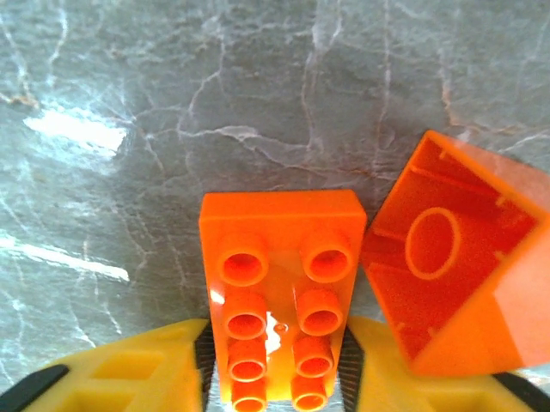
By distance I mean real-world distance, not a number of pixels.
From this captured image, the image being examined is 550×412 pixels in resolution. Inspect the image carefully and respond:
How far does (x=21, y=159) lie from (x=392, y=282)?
74mm

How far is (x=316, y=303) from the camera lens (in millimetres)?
70

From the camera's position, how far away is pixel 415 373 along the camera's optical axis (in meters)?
0.05

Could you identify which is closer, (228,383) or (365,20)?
(365,20)

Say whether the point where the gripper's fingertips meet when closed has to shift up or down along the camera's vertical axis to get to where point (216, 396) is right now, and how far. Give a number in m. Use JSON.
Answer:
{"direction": "down", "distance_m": 0.027}

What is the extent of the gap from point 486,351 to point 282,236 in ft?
0.12

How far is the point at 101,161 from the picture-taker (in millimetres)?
64

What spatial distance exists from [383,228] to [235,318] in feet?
0.12

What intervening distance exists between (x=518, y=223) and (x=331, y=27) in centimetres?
4.0

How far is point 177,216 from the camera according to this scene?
7.2 cm

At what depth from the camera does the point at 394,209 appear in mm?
70

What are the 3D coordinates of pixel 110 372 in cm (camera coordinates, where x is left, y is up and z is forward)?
(3.1, -3.2, 6.5)

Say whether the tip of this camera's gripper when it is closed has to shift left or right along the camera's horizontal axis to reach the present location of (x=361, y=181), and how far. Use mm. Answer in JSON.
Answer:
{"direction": "right", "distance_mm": 18}

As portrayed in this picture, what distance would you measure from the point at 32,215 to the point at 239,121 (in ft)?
0.16

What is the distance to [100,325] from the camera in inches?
3.46

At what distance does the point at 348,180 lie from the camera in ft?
0.23

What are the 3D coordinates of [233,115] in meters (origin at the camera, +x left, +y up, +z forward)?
(0.007, 0.017, 0.061)

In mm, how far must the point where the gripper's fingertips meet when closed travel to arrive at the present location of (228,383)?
18

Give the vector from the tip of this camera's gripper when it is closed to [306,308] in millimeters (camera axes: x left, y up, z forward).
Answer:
(-6, 13, -23)

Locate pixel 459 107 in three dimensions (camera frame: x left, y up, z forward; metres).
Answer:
(-0.036, 0.019, 0.063)

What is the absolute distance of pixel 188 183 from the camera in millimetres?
68

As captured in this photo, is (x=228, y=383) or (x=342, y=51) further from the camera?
(x=228, y=383)

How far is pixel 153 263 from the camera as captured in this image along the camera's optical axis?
3.07 inches

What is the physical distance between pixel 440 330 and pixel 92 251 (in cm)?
7.0

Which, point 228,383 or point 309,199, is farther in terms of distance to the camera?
point 228,383
